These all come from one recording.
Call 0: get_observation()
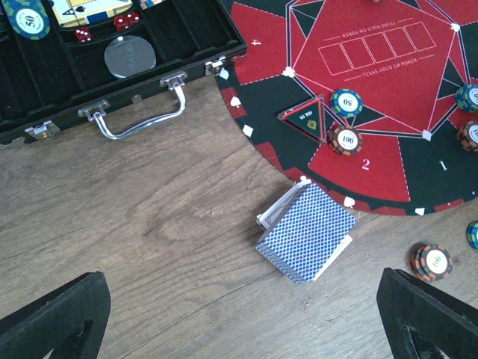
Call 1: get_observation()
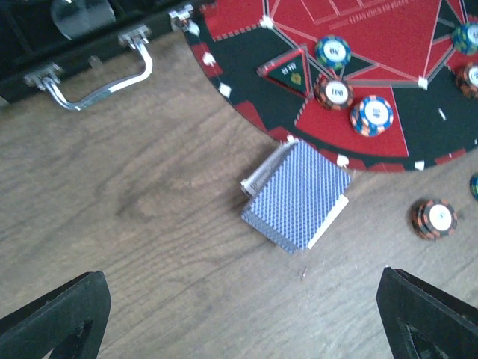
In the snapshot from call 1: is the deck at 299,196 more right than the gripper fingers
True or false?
True
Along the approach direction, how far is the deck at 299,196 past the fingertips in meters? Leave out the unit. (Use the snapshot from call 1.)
0.168
